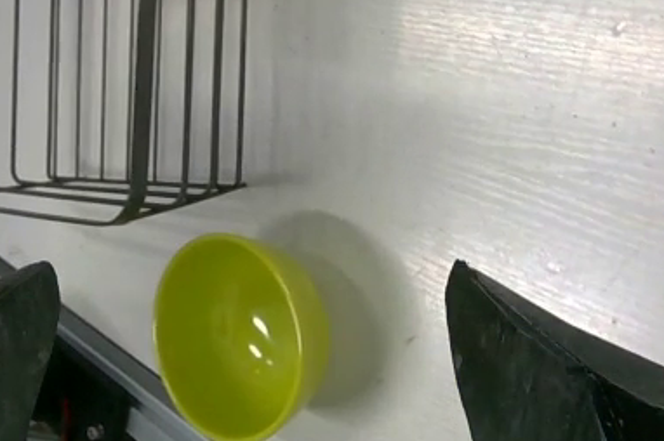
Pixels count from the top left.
Query: If the image were rotated a full 360 degrees, which side would the rack at 145,131 be on, right or left?
Result: left
Query: For someone standing behind the camera and looking the same way, is the rack at 145,131 to their right or left?
Result: left
